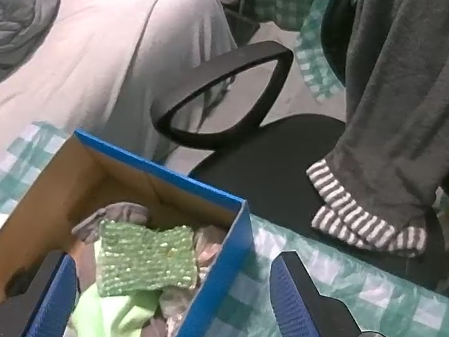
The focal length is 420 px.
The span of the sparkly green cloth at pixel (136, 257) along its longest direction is 0.102 m.
